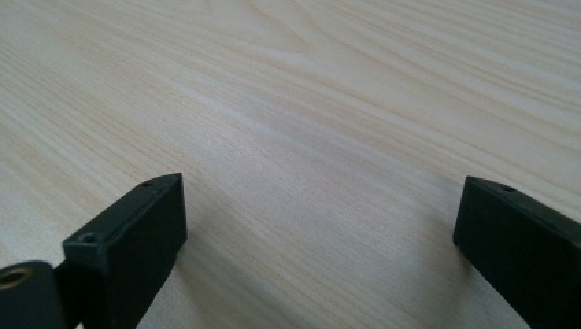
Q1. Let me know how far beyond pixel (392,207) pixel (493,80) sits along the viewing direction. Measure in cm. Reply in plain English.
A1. 2.7 cm, approximately.

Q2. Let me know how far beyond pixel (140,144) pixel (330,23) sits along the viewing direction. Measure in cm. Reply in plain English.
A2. 3.2 cm, approximately.

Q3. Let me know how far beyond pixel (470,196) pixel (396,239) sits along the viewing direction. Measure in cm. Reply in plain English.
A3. 2.2 cm, approximately.

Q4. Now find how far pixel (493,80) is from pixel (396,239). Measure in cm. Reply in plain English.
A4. Around 9.0 cm, point to point.

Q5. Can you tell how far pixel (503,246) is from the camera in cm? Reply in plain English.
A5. Close to 6.9 cm.

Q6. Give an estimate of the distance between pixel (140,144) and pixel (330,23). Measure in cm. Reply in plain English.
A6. I'd say 10.6 cm.

